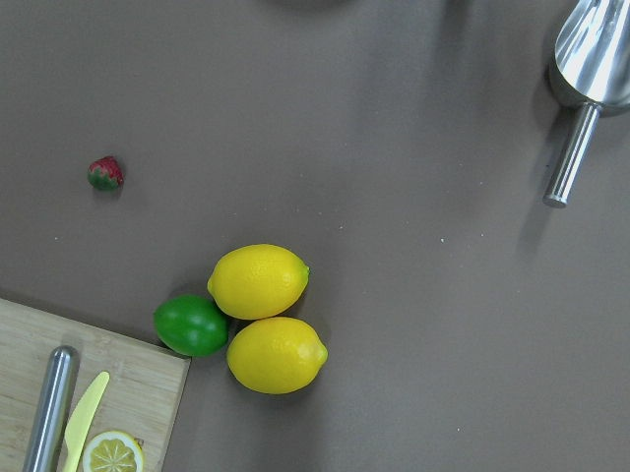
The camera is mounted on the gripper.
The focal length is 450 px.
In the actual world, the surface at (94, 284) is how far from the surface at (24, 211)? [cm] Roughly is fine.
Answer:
My estimate is 11 cm.
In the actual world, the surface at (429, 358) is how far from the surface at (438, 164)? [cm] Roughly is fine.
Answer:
My estimate is 18 cm.
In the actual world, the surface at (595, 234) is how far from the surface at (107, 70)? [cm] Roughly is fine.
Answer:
My estimate is 51 cm.
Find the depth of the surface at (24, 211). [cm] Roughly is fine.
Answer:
48 cm or so.
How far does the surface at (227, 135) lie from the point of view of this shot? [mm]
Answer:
Somewhere near 462 mm.
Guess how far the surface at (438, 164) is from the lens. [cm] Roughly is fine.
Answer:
The camera is 44 cm from the surface at (438, 164).
